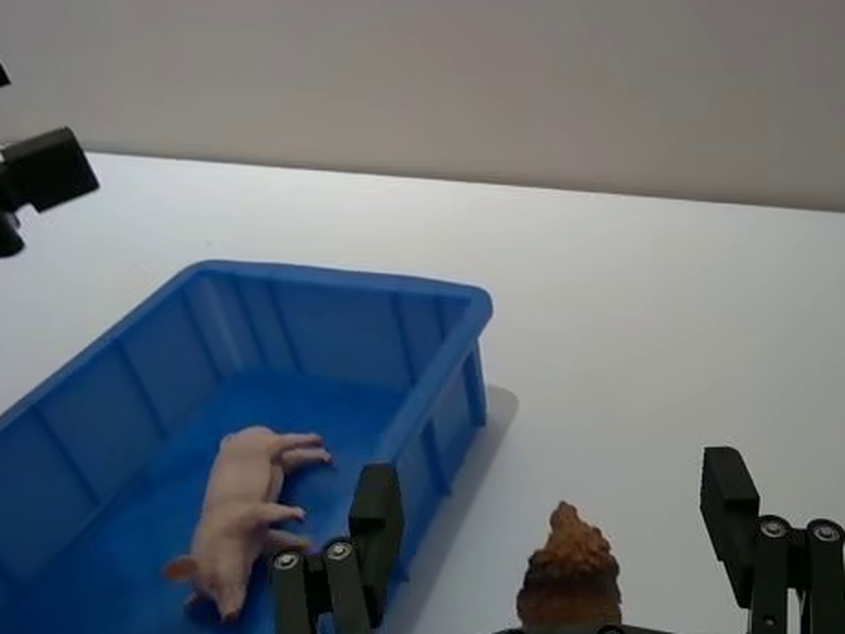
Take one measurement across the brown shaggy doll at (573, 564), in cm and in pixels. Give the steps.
Real size: about 2.8 cm
Opposite edges: (529, 567), (617, 562)
Size in pixels = sqrt((617 - 529)^2 + (567 - 562)^2) = 88 px
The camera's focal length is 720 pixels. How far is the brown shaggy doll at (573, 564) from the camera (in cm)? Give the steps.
Depth = focal length * real size / size in pixels = 720 * 2.8 / 88 = 22.9 cm
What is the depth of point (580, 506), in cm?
33.0
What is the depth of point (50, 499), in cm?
31.7
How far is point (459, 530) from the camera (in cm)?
32.2
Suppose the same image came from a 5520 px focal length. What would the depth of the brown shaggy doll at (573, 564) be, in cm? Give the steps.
Depth = focal length * real size / size in pixels = 5520 * 2.8 / 88 = 175.6 cm
